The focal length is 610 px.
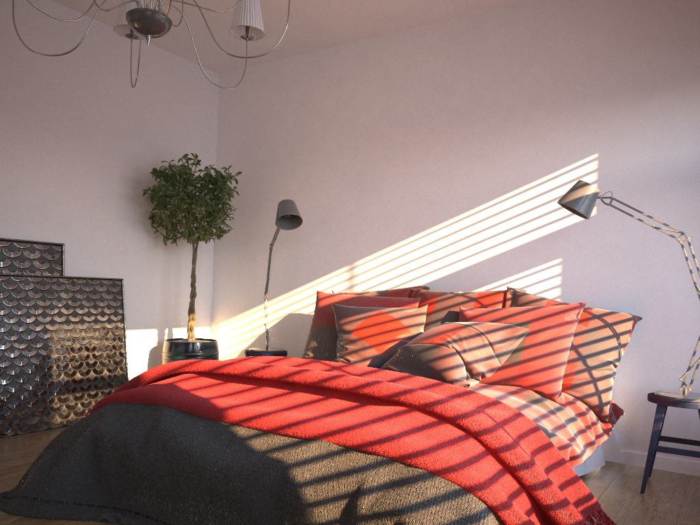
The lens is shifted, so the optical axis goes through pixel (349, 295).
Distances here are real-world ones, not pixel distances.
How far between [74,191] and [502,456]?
12.1ft

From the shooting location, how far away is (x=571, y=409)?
10.1 feet

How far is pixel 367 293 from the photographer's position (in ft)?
14.1

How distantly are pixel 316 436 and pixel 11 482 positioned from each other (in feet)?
5.78

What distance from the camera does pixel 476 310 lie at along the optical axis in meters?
3.63

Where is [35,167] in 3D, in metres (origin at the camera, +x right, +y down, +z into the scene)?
(-2.14, -0.87, 4.11)

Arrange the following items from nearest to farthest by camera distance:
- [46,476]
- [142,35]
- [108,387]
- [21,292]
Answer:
[142,35], [46,476], [21,292], [108,387]

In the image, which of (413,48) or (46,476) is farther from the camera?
(413,48)

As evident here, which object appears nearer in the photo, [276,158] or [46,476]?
[46,476]

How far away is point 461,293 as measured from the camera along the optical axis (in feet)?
12.8

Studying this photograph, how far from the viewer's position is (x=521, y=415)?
2.32m

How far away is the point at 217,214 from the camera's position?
4805mm

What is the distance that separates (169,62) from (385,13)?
1933 mm

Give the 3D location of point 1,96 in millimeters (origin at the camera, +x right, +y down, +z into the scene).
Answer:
(-2251, -1291, 3912)

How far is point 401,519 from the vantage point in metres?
1.74

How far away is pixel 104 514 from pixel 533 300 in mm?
2559

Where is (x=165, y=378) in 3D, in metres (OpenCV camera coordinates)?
(-0.91, 0.41, 2.98)

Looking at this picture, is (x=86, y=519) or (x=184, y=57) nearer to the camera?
(x=86, y=519)

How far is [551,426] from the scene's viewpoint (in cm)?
271

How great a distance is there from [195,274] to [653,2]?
3622 mm

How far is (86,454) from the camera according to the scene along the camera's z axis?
2.55 metres

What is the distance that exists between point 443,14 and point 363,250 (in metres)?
1.75

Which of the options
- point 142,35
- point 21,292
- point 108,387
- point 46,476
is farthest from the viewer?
point 108,387
